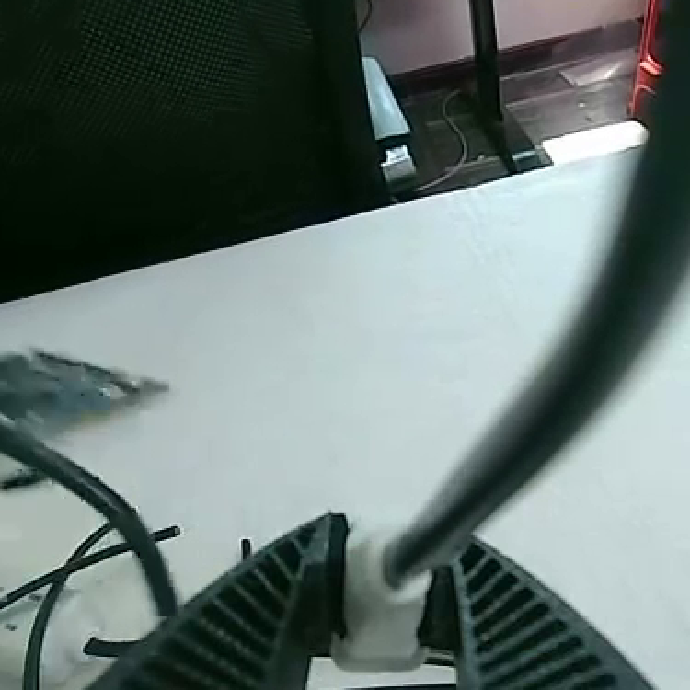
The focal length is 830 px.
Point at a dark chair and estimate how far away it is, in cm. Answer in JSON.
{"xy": [92, 100], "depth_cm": 57.0}
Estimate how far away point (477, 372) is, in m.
0.365
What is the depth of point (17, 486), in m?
0.364
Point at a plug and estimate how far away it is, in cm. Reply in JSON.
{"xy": [368, 604], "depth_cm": 12.4}
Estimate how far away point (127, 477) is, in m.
0.356
